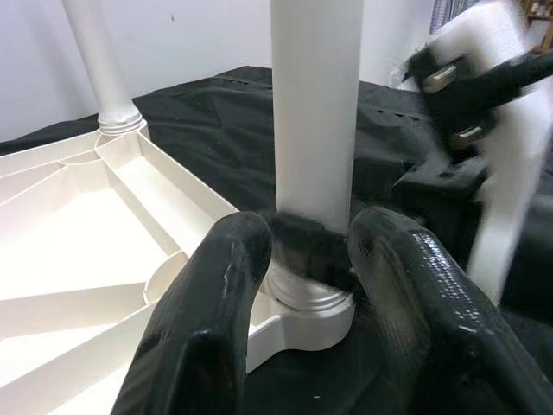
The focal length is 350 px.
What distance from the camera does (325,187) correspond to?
0.145 meters

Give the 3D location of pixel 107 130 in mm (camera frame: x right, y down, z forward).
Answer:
(-173, -76, 347)

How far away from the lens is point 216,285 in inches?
2.45

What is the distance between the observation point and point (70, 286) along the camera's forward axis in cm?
21.5

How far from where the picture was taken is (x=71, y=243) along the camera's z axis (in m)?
0.252

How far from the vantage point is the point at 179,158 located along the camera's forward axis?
35.9 centimetres

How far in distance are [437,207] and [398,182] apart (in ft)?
0.060

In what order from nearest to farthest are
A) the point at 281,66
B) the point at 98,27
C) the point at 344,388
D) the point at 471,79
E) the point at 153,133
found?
the point at 471,79 < the point at 281,66 < the point at 344,388 < the point at 98,27 < the point at 153,133

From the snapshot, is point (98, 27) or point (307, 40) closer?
point (307, 40)

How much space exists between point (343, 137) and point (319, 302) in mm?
77

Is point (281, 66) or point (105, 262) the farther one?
point (105, 262)

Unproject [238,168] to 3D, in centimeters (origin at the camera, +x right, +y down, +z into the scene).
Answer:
(-4.3, -3.8, 34.1)

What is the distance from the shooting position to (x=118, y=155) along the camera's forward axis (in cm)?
33.4

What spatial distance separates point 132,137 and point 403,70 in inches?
11.66

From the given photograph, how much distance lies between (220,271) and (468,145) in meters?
0.093

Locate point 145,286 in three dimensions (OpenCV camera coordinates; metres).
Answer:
(-0.071, 0.041, 0.181)

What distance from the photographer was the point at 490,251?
0.109 metres

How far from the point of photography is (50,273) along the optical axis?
226mm

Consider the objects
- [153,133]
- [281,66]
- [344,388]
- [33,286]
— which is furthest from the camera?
[153,133]

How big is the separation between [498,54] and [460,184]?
0.041 m

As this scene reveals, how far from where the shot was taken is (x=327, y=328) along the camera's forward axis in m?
0.173

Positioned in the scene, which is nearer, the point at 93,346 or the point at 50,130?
the point at 93,346
